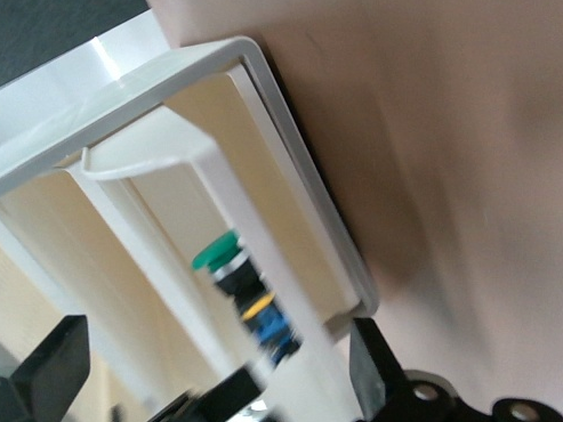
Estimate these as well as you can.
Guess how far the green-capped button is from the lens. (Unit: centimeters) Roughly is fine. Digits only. 26
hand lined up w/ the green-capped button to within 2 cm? yes
